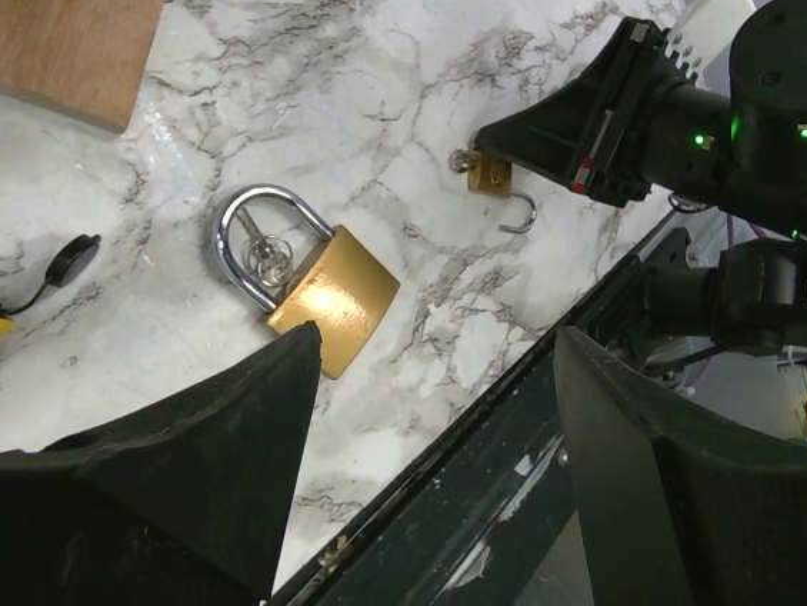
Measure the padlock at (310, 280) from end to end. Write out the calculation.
True span ≈ 9.9 cm
Edge pixels: (221, 204), (372, 332)
Apparent span = √((372 − 221)² + (332 − 204)²) = 198 px
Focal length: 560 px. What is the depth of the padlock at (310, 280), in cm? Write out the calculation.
Distance = focal length × true span ÷ apparent span = 560 × 9.9 ÷ 198 = 28.0 cm
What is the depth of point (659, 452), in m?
0.072
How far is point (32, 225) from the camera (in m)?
0.219
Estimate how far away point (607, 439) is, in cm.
9.7
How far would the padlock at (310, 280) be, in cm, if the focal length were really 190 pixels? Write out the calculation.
Distance = focal length × true span ÷ apparent span = 190 × 9.9 ÷ 198 = 9.5 cm
